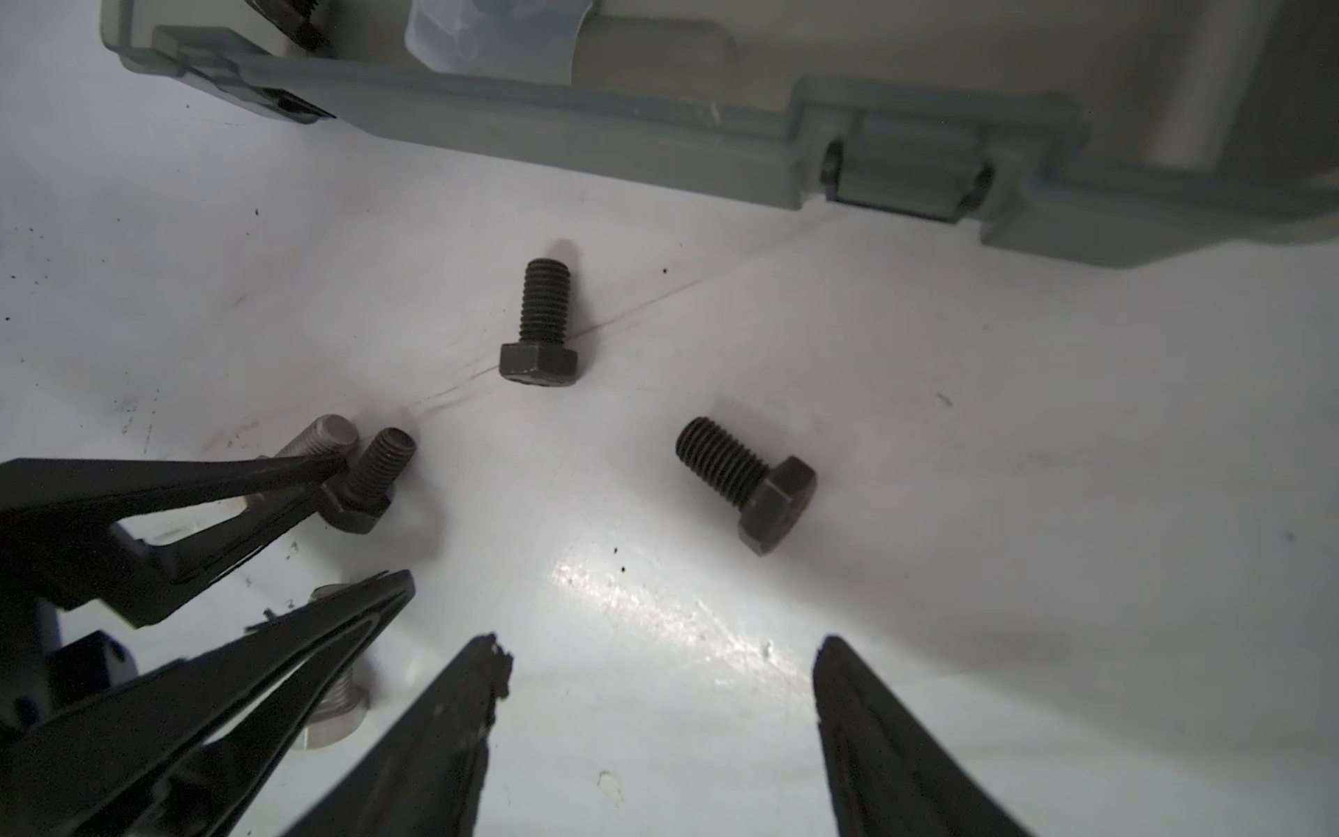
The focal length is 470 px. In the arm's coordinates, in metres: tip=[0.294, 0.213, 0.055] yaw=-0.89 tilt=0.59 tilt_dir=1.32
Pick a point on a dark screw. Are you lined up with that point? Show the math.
Dark screw: pixel (769, 495)
Spot straight below the gripper: (703, 581)
Gap right in the picture ~ 0.022 m
Gap up in the picture ~ 0.029 m
Picture right, in the arm's axes = (cos(yaw), sin(yaw)) = (cos(-0.89), sin(-0.89)) = (0.629, -0.777)
Picture up, in the arm's axes = (-sin(yaw), cos(yaw)) = (0.777, 0.629)
Move = gap right * picture right + gap up * picture up = 0.022 * (0.629, -0.777) + 0.029 * (0.777, 0.629) = (0.036, 0.001) m
New position = tip + move = (0.294, 0.213) + (0.036, 0.001) = (0.330, 0.214) m
Length of the move = sqrt(0.036**2 + 0.001**2) = 0.036 m
Lined up (within 0.02 m)? 0.036 >= 0.02, so no
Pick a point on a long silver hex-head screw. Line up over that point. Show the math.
Long silver hex-head screw: pixel (341, 710)
Spot straight below the gripper: (703, 581)
Gap right in the picture ~ -0.135 m
Gap up in the picture ~ -0.059 m
Picture right, in the arm's axes = (cos(yaw), sin(yaw)) = (cos(-0.89), sin(-0.89)) = (0.629, -0.777)
Picture up, in the arm's axes = (-sin(yaw), cos(yaw)) = (0.777, 0.629)
Move = gap right * picture right + gap up * picture up = -0.135 * (0.629, -0.777) + (-0.059) * (0.777, 0.629) = (-0.131, 0.068) m
New position = tip + move = (0.294, 0.213) + (-0.131, 0.068) = (0.163, 0.281) m
Length of the move = sqrt((-0.131)**2 + 0.068**2) = 0.148 m
Lined up before moving (within 0.02 m)? 0.148 >= 0.02, so no
